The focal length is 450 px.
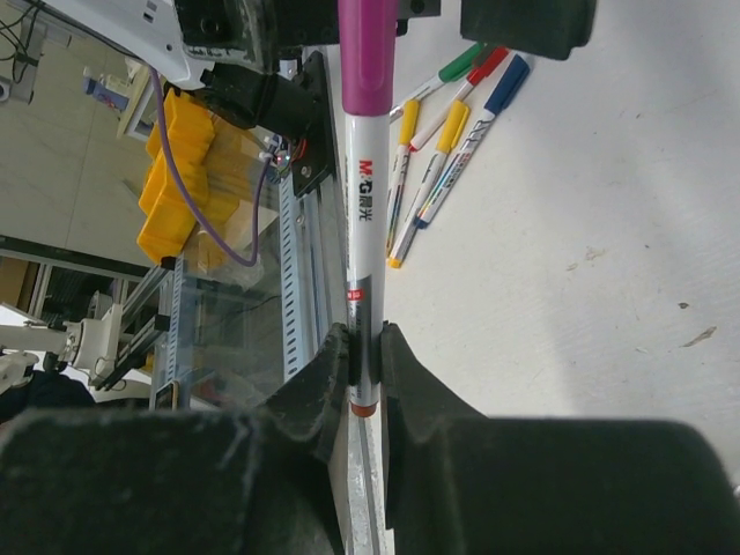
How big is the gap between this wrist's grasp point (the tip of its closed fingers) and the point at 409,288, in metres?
0.211

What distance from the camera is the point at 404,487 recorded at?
6.5 centimetres

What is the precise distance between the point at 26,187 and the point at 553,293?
115.70 inches

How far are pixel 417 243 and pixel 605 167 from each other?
14.7cm

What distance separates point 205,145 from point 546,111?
0.702 metres

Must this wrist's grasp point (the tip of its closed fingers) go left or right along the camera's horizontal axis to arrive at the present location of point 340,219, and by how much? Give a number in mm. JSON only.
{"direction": "left", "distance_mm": 30}

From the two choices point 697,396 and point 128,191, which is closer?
point 697,396

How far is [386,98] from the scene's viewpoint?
9.7cm

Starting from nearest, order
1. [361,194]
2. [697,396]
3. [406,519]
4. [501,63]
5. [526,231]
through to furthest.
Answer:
[406,519] < [361,194] < [697,396] < [526,231] < [501,63]

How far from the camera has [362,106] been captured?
0.316 ft

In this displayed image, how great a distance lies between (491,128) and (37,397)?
0.944m

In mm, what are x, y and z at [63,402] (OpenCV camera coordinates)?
(-593, 235, 856)

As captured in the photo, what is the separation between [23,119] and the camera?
241.7 centimetres

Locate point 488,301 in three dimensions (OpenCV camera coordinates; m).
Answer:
(0.077, 0.014, 0.299)

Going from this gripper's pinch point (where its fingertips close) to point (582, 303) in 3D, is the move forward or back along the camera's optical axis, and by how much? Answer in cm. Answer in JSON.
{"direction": "forward", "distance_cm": 10.2}

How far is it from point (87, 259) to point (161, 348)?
2.159 m

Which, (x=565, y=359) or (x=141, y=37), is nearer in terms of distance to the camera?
(x=565, y=359)

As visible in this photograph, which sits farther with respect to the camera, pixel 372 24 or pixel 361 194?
pixel 361 194

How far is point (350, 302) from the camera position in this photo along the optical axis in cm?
12.7

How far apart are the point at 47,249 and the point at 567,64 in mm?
2850

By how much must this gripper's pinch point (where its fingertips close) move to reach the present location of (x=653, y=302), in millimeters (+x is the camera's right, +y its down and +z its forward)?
(143, -7, 74)

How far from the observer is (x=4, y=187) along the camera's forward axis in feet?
7.642

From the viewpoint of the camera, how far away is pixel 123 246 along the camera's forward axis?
8.739 feet

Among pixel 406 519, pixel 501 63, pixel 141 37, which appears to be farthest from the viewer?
pixel 141 37

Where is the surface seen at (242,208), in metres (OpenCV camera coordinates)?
(-0.196, -0.109, 0.680)

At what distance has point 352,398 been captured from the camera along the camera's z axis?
140 millimetres

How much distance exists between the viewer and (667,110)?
239 mm
